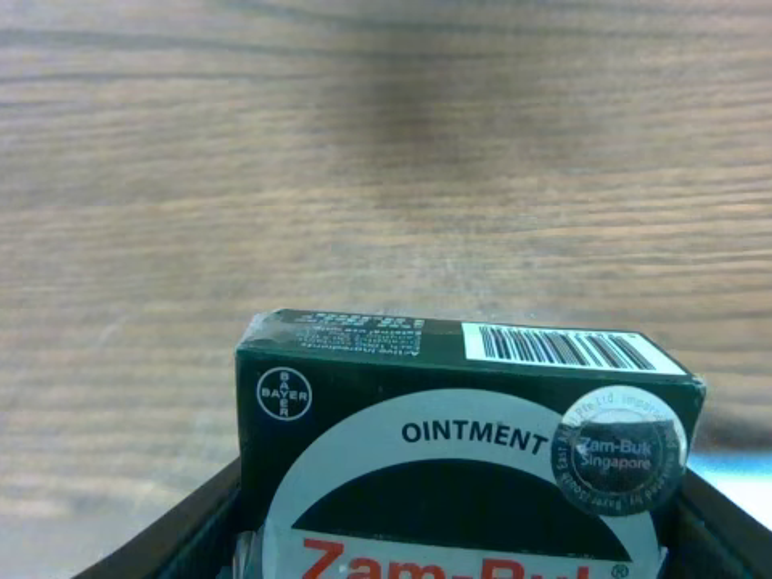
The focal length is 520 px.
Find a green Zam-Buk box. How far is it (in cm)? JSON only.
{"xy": [464, 449], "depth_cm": 6.6}
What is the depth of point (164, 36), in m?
0.24
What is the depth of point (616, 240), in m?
0.24
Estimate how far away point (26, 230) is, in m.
0.24
